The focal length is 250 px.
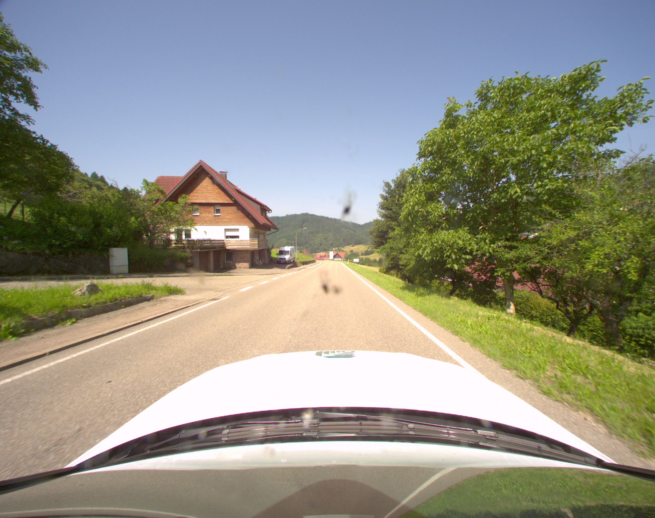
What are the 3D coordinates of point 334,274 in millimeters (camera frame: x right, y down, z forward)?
(212, 1531, 23091)

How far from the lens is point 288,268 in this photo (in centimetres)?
3314

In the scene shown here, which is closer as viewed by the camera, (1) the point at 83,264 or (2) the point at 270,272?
(1) the point at 83,264

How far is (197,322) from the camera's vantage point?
19.8 ft

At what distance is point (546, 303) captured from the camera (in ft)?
71.1

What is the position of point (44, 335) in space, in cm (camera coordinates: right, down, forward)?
(-574, 153, 489)

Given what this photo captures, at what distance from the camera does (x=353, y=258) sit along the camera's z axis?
63557 millimetres

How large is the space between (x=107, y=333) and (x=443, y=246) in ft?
31.2

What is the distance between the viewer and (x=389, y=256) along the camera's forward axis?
22.5m

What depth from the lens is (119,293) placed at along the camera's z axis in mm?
7363

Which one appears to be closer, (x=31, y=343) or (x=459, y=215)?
(x=31, y=343)

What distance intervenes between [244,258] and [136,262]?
45.2 feet

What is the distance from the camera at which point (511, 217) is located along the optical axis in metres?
9.19

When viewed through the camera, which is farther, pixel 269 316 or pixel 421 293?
pixel 421 293

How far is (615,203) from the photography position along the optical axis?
5629 mm

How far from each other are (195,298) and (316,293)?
15.0 ft

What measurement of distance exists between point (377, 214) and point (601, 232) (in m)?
21.5

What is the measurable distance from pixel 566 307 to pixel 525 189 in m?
7.80

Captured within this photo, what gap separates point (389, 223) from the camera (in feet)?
75.4

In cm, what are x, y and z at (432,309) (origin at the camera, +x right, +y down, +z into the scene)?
(271, 138, 660)

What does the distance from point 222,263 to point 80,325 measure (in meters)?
23.5

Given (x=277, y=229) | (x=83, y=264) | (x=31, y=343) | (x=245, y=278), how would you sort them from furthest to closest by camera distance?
(x=277, y=229)
(x=245, y=278)
(x=83, y=264)
(x=31, y=343)

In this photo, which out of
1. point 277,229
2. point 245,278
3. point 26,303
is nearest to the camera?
point 26,303
